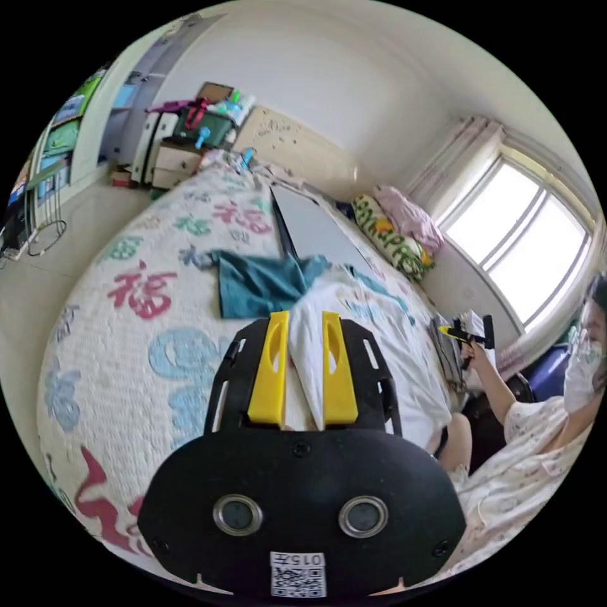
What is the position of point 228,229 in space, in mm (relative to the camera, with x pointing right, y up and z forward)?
(-335, 350, 679)

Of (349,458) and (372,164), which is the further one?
(372,164)

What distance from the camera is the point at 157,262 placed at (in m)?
0.391

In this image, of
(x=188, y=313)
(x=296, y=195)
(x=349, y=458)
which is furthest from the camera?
(x=296, y=195)

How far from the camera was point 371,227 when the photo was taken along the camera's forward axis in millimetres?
2198

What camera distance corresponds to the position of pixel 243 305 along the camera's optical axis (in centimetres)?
46.5

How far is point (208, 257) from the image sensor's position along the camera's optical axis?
510 mm

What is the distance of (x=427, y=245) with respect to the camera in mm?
1992

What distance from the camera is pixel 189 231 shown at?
54.3 centimetres

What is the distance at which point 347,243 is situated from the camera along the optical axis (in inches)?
52.12

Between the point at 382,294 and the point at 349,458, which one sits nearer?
the point at 349,458

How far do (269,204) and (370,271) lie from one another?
852 mm

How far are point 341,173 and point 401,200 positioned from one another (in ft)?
3.906

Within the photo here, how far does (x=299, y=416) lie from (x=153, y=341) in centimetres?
35.4

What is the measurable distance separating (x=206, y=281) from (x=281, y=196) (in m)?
1.298

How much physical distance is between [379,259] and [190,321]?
187.2 cm

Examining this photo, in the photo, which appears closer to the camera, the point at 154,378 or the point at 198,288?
the point at 154,378

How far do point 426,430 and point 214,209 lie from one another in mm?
1359

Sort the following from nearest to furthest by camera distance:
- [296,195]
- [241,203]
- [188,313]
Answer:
1. [188,313]
2. [241,203]
3. [296,195]

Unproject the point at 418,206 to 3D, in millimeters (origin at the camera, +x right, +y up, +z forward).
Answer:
(1732, 1607, 2152)

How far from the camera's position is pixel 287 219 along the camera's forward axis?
1025mm

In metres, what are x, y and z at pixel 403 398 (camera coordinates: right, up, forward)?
(0.351, -0.320, 0.545)

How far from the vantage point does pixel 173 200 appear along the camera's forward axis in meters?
0.627
